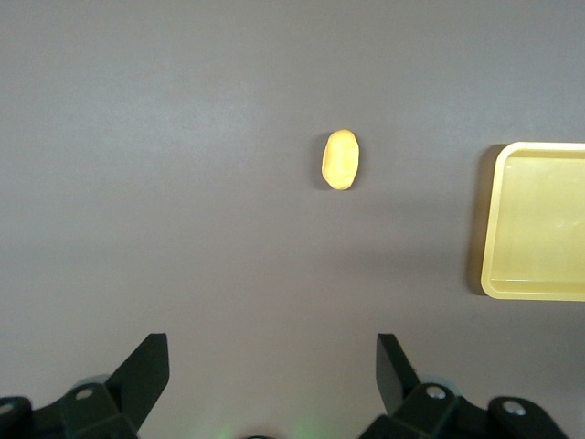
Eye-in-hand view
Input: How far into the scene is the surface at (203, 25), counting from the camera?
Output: Looking through the camera, the surface at (203, 25) is about 0.56m away.
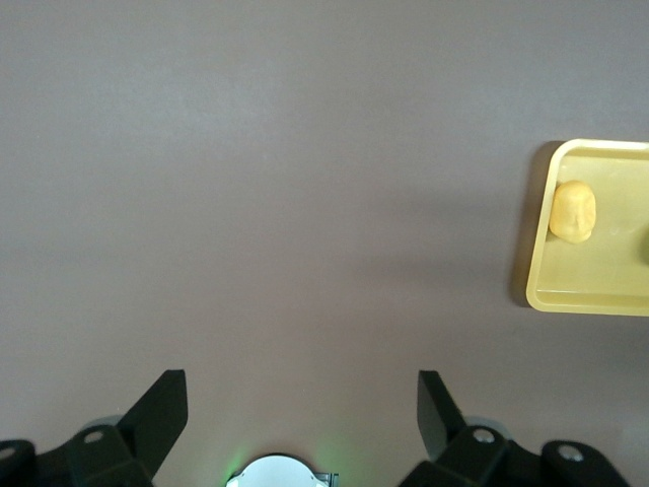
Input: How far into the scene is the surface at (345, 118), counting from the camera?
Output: Looking through the camera, the surface at (345, 118) is about 0.57m away.
